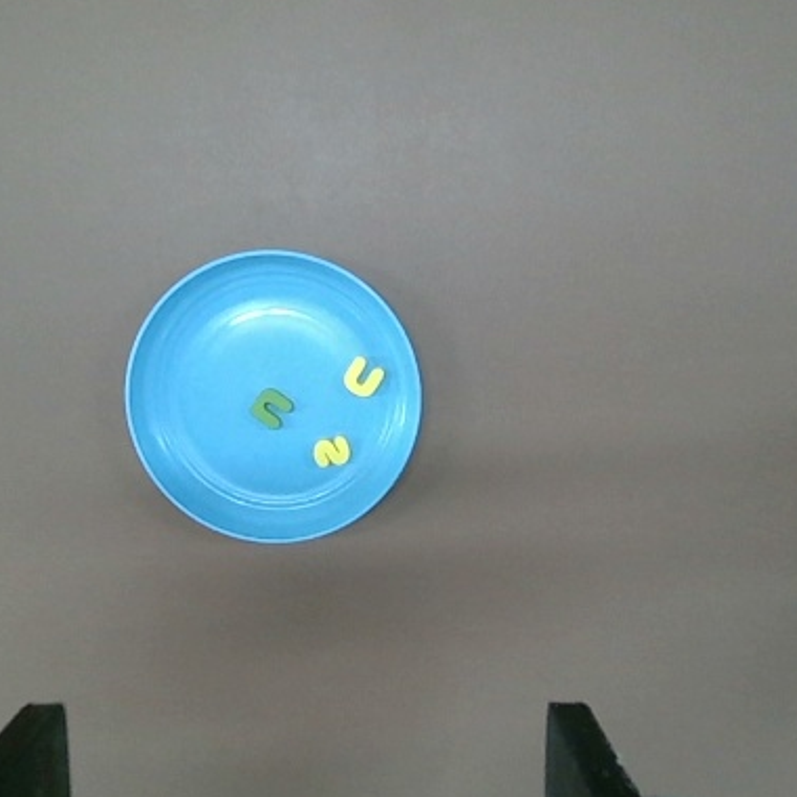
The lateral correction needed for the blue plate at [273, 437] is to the left.
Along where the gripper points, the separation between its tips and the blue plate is 40.4 cm.
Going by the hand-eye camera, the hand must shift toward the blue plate up.
